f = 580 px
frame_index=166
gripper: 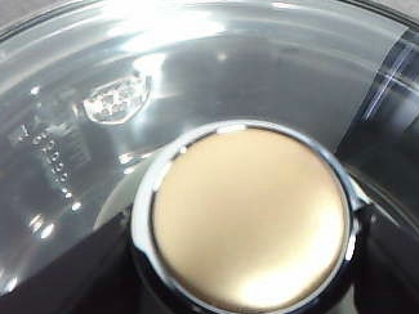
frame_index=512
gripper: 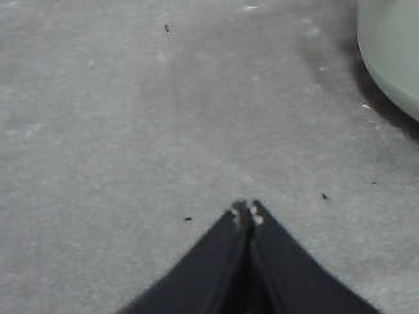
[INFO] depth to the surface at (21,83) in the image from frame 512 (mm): 466
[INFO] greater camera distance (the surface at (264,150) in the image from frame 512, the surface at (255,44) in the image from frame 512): surface at (255,44) in the image from frame 512
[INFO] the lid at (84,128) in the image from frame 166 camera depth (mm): 223
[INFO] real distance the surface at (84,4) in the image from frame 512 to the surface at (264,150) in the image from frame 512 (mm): 322
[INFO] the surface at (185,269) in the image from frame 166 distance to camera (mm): 118
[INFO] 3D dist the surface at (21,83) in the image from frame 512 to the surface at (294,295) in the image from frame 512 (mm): 416
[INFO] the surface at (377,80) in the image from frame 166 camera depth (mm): 224
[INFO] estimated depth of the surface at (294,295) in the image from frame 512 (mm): 90
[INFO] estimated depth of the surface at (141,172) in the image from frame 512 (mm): 354
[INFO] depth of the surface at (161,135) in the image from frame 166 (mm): 230
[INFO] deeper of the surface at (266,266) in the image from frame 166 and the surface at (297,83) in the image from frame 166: surface at (297,83) in the image from frame 166
